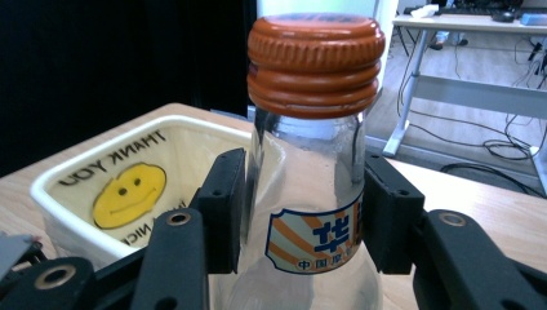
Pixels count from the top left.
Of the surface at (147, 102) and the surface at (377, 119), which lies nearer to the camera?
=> the surface at (147, 102)
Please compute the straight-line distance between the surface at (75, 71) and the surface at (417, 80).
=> 1.80 m
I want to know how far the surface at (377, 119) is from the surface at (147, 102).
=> 1.55 m
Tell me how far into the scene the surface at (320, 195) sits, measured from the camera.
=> 0.07 m
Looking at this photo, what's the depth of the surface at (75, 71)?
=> 1.18 m
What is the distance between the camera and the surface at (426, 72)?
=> 2.92 m
